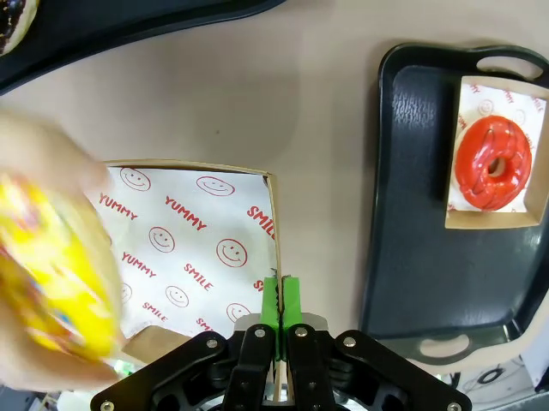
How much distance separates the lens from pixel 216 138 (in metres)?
0.29

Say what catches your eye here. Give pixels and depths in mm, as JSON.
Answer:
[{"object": "box", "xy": [184, 248], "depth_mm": 151}]

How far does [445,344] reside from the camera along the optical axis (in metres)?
0.39

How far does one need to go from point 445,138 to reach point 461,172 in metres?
0.04

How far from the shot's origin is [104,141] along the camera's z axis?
0.30 meters

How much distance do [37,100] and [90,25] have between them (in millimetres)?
124

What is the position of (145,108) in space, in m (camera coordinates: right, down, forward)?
(-0.132, -0.107, 0.285)

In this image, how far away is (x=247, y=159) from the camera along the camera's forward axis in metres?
0.30

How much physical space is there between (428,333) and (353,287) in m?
0.15

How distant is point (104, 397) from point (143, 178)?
10.3 cm

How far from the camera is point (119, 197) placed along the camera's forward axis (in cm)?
14.9

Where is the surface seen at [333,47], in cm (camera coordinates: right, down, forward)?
(5.1, -14.6, 24.4)

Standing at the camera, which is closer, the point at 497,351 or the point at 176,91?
the point at 176,91

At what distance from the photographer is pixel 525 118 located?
231mm

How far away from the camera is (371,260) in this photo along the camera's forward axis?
1.050 feet

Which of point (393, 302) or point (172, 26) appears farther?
point (393, 302)

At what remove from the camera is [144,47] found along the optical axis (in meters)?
0.26

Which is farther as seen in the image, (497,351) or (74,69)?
(497,351)
